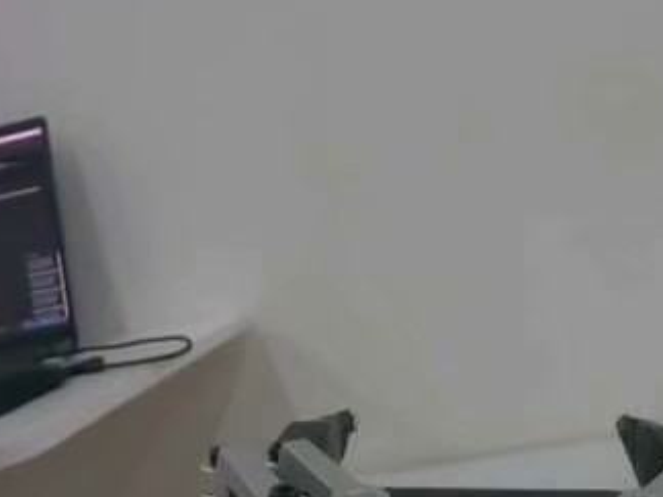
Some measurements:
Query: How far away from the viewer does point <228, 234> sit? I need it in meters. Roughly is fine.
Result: About 0.77m
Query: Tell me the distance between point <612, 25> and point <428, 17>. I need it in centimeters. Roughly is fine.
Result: About 18cm
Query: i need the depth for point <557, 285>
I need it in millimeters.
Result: About 670mm
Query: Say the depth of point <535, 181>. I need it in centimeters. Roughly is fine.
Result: About 66cm
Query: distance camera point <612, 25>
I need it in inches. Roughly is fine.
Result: About 24in
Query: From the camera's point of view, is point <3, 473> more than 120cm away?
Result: No
